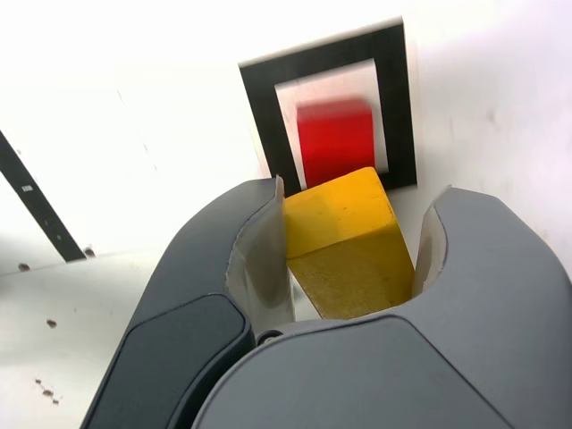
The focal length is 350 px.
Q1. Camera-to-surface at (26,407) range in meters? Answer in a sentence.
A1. From where the picture was taken, the surface at (26,407) is about 0.402 meters away.

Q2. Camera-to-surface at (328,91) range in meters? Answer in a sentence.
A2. From where the picture was taken, the surface at (328,91) is about 0.215 meters away.

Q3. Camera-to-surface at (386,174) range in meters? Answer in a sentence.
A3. From where the picture was taken, the surface at (386,174) is about 0.241 meters away.

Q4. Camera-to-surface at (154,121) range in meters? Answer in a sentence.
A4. From where the picture was taken, the surface at (154,121) is about 0.229 meters away.

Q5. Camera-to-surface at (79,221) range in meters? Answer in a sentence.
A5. From where the picture was taken, the surface at (79,221) is about 0.270 meters away.

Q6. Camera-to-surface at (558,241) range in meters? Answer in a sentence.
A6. From where the picture was taken, the surface at (558,241) is about 0.261 meters away.

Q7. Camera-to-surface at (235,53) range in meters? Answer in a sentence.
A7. In this image, the depth of the surface at (235,53) is roughly 0.206 meters.

